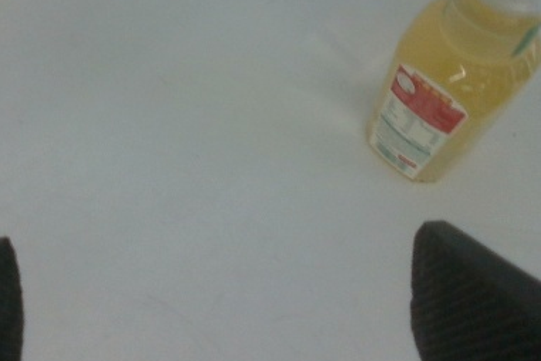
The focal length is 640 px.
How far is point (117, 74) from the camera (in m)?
0.49
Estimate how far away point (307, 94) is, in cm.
46.2
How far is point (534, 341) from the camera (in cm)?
8.1
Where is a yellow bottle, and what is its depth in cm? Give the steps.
Location: (465, 58)
Edge pixels: (427, 5), (524, 83)
Apparent span = √((524 - 427)² + (83 - 5)²) = 124 px
Physical span ≈ 5.6 cm
Depth = focal length × physical span / apparent span = 640 × 5.6 / 124 = 28.9 cm
